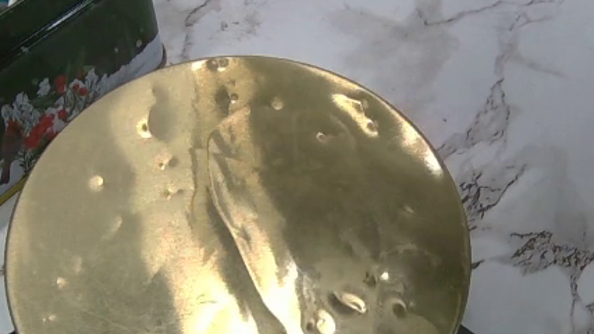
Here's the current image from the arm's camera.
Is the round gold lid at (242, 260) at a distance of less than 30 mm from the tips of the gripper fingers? No.
